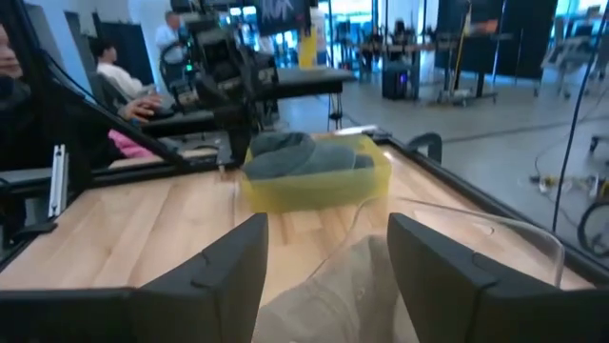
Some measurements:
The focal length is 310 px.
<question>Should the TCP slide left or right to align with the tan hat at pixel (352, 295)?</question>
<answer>right</answer>
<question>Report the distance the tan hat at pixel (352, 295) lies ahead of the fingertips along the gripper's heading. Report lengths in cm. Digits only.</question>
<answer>6.0</answer>
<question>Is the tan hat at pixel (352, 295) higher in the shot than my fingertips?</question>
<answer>no</answer>
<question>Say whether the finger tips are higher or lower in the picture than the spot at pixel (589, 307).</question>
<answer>higher</answer>
